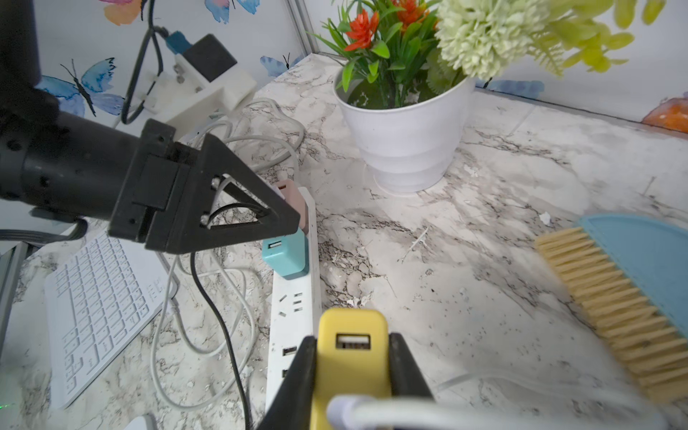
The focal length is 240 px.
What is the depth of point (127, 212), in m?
0.128
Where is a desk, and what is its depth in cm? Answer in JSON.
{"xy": [484, 242], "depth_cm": 22.7}
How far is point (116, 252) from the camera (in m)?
0.369
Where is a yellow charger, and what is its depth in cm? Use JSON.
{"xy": [350, 376], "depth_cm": 7.8}
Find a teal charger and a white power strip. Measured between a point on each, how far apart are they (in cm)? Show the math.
Teal charger: at (285, 256), depth: about 20.2 cm
White power strip: at (296, 304), depth: about 21.7 cm
Gap in the image plane: about 4.4 cm
Depth gap = 21.7 - 20.2 = 1.5 cm
Total distance = sqrt(gap in the image plane^2 + depth gap^2) = sqrt(4.4^2 + 1.5^2) = 4.6 cm
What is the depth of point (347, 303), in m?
0.231
